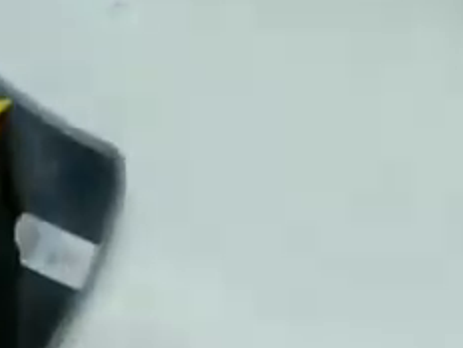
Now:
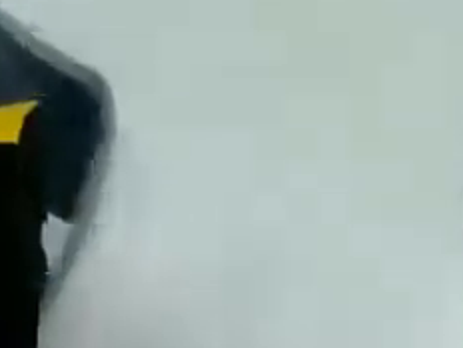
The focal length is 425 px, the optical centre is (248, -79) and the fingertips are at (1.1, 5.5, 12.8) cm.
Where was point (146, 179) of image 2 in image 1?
[149, 227]
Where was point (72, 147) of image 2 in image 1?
[87, 204]
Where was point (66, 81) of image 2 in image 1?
[86, 150]
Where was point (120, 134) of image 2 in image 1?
[128, 195]
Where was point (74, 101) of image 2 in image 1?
[95, 167]
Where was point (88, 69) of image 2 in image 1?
[106, 143]
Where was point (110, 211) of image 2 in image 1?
[122, 262]
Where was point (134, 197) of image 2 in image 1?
[142, 249]
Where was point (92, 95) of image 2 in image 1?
[106, 161]
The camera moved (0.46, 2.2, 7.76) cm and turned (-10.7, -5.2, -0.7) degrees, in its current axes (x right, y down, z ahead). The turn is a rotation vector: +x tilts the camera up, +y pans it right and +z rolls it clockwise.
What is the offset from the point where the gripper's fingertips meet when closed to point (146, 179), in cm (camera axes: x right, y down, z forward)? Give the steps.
Match in image 1: (149, 227)
Lens distortion: too large to triangulate
Depth ≈ 16.0 cm
Right of the camera ≈ -4.5 cm
Down from the camera ≈ 11.5 cm
From the fingertips = (right, down, depth) − fingertips = (-4.5, 11.5, 16.0) − (1.1, 5.5, 12.8) = (-5.6, 6.0, 3.2) cm
Would closing now pinch that exact spot? no
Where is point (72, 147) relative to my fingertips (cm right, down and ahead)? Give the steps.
Match in image 1: (87, 204)
Lens distortion: too large to triangulate
Depth ≈ 15.0 cm
Right of the camera ≈ -7.4 cm
Down from the camera ≈ 9.5 cm
From the fingertips = (right, down, depth) − fingertips = (-7.4, 9.5, 15.0) − (1.1, 5.5, 12.8) = (-8.5, 4.0, 2.2) cm
Would closing now pinch that exact spot? no
